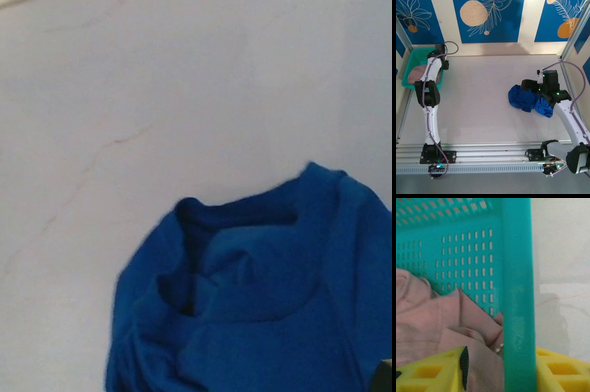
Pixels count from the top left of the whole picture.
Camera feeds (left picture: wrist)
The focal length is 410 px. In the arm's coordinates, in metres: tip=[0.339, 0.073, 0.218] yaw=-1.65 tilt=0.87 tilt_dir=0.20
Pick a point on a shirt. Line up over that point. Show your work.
Shirt: pixel (291, 324)
Where the gripper would land: (245, 382)
Gap right in the image ≈ 0.025 m
Gap up in the image ≈ 0.027 m
Image right, in the arm's axes = (cos(yaw), sin(yaw)) = (cos(-1.65), sin(-1.65)) = (-0.079, -0.997)
Image up, in the arm's axes = (-sin(yaw), cos(yaw)) = (0.997, -0.079)
Move = gap right × image right + gap up × image up = 0.025 × (-0.079, -0.997) + 0.027 × (0.997, -0.079) = (0.025, -0.027) m
Goal = tip + move = (0.339, 0.073) + (0.025, -0.027) = (0.364, 0.046) m
Distance to move = √(0.025² + (-0.027)²) = 0.037 m
Lined up to begin with (within 0.02 m)? 0.037 ≥ 0.02, so no
